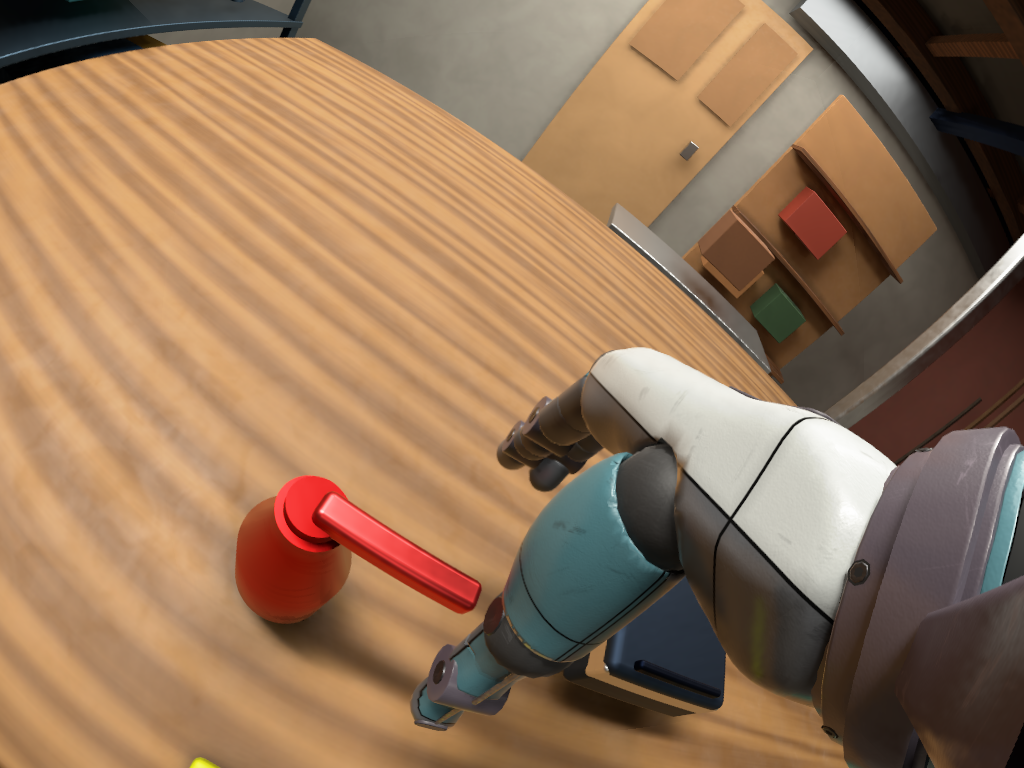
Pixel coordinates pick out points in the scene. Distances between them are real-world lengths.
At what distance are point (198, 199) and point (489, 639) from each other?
535mm

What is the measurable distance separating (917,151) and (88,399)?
391.6 cm

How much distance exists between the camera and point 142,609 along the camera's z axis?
0.609ft

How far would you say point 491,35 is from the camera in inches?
99.87

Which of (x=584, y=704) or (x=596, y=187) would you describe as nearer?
(x=584, y=704)

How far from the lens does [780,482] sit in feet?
0.221

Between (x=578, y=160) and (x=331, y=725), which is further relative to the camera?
(x=578, y=160)

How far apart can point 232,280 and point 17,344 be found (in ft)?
0.729

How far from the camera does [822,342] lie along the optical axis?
318.3cm

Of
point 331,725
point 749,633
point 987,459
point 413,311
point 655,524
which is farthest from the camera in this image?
point 413,311

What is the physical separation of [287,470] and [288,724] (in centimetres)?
18.4

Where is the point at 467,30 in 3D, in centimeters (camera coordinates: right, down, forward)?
(-32.3, -256.7, 254.3)

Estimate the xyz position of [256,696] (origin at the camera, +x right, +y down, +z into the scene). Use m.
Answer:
(-0.158, 0.193, 0.198)

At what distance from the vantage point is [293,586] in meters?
0.185

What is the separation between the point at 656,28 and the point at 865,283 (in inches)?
81.97

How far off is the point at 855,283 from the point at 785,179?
780 millimetres

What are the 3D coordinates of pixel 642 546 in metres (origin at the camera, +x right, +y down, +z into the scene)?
(0.028, 0.035, 0.089)

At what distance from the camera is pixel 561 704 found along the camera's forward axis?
304 mm

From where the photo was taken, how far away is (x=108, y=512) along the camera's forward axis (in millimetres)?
203

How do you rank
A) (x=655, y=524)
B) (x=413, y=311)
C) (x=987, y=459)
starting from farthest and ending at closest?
(x=413, y=311) → (x=655, y=524) → (x=987, y=459)

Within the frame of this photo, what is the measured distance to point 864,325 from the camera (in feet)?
9.711

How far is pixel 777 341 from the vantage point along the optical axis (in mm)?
2303
